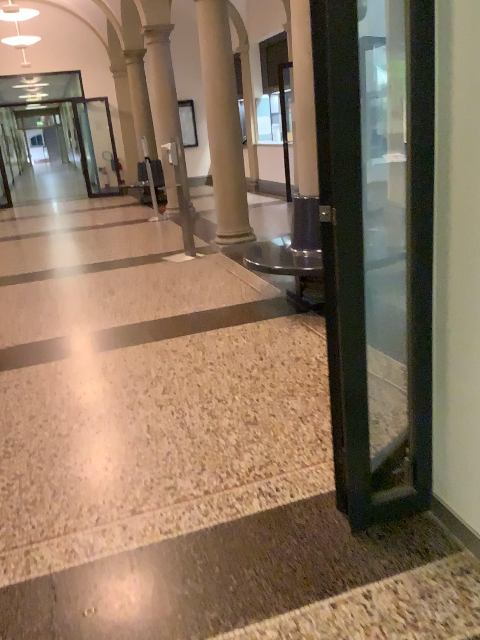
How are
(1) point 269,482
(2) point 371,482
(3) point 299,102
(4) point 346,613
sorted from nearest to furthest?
(4) point 346,613 → (2) point 371,482 → (1) point 269,482 → (3) point 299,102

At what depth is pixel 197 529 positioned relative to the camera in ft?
7.44

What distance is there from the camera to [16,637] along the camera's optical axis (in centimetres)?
185

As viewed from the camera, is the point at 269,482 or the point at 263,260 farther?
the point at 263,260

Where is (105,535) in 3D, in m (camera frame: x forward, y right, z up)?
(2.29, -0.51, -0.83)

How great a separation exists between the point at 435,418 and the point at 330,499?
56cm

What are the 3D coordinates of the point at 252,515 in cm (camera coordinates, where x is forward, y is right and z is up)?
(231, 5, -76)

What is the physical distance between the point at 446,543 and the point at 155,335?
2.83 m

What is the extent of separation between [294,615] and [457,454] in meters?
0.74

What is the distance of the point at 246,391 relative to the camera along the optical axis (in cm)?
340

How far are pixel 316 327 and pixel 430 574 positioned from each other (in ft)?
8.22

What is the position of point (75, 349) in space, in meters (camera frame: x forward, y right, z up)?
(4.32, -1.20, -0.21)

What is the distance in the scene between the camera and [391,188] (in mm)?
2072

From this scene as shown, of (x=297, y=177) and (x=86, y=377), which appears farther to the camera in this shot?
(x=297, y=177)

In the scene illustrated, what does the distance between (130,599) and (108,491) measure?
2.19 feet

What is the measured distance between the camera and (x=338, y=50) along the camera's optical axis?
5.43 feet

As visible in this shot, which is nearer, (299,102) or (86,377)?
(86,377)

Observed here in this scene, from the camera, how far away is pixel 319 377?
3.48 meters

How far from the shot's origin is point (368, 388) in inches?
94.8

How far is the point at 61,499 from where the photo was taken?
2.54 m

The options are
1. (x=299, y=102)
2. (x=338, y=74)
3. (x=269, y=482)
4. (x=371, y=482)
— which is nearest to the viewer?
(x=338, y=74)

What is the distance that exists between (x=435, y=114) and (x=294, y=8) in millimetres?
2893

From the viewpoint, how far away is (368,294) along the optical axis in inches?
91.1
